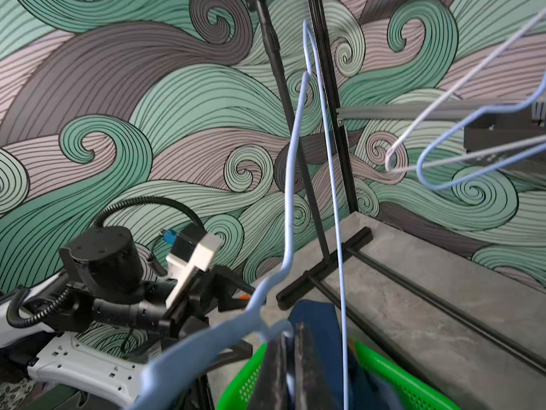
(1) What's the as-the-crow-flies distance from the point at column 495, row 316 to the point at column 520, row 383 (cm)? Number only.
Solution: 13.1
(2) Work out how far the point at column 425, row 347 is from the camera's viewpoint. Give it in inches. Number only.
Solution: 19.3
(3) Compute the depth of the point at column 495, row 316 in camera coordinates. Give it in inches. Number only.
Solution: 19.4
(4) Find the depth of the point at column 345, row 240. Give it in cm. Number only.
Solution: 78.9
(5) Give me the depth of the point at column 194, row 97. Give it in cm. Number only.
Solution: 63.3
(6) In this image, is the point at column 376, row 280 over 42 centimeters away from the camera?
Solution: yes
